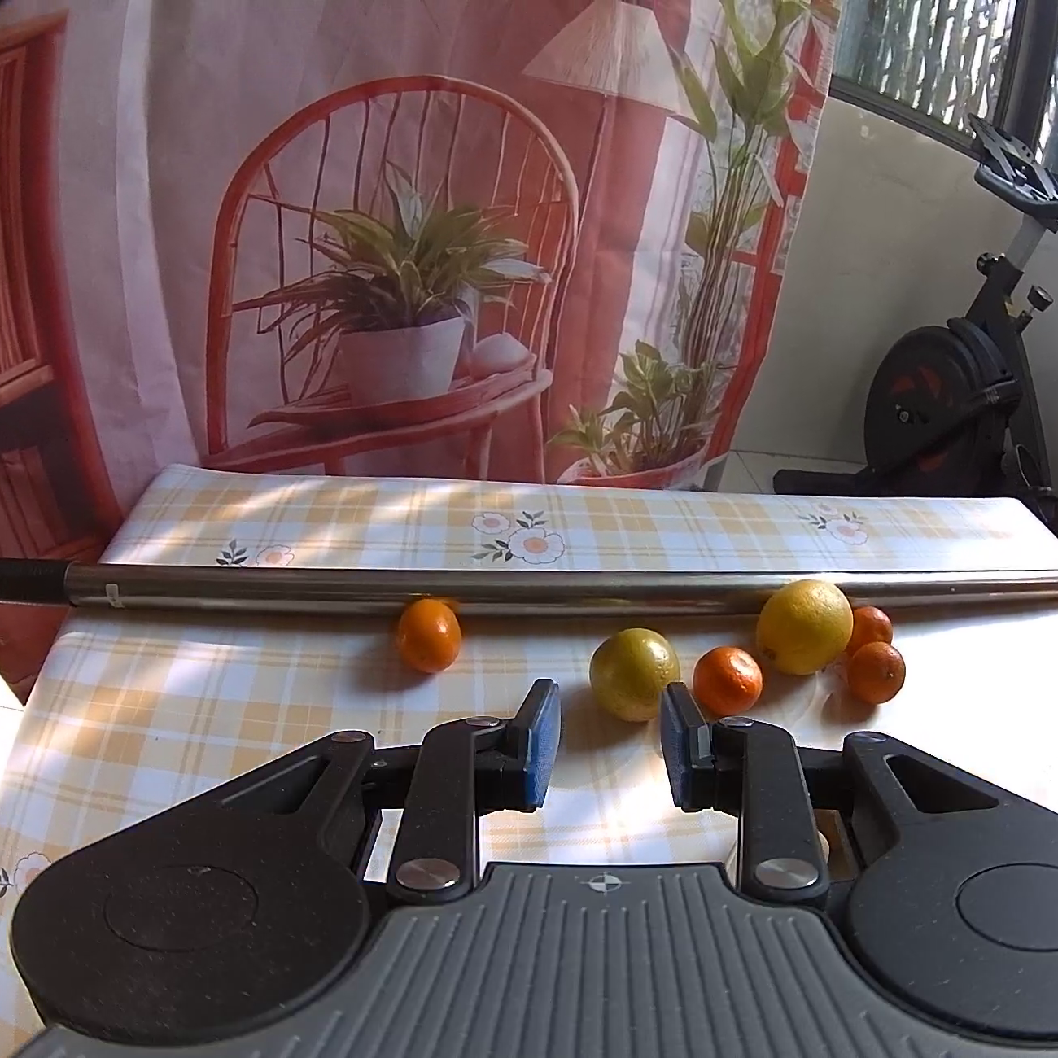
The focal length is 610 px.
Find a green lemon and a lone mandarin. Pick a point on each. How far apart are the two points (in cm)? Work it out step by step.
Green lemon: at (635, 674), depth ≈ 29.5 cm
Lone mandarin: at (429, 636), depth ≈ 30.5 cm
Offset across the image ≈ 10.7 cm
Depth offset = 30.5 - 29.5 = 1.0 cm
Straight-line distance = √(offset across the image² + depth offset²) = √(10.7² + 1.0²) = 10.7 cm
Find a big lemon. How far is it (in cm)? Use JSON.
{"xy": [806, 627], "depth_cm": 33.2}
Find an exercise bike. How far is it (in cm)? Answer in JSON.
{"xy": [985, 383], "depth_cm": 105.7}
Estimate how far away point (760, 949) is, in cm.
4.9
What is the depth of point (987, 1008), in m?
0.04
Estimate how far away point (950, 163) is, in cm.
113.5
